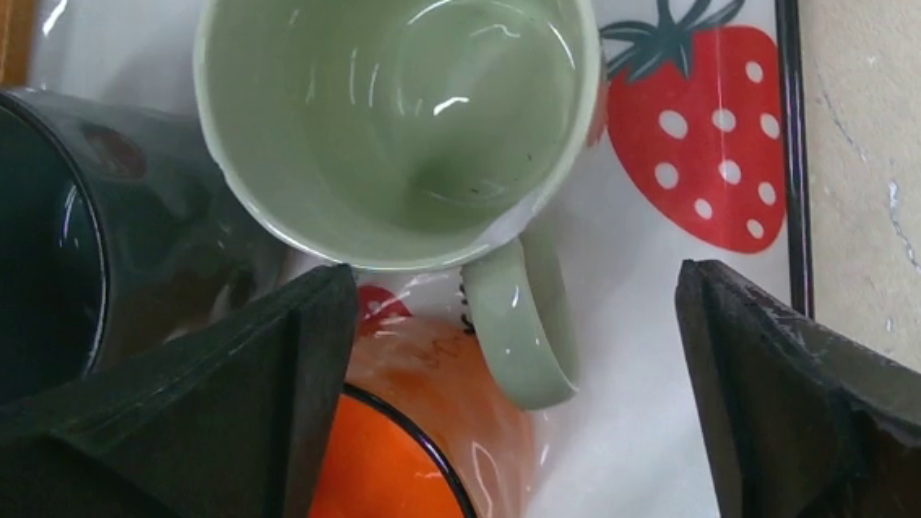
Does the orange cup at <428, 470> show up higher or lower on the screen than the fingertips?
Lower.
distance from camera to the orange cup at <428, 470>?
About 14.6 cm.
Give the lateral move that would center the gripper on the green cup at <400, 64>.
Left by 4.3 cm.
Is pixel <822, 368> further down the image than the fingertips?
Yes.
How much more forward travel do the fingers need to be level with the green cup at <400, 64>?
About 9.6 cm.
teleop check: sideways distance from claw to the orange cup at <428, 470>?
Left by 1.9 cm.
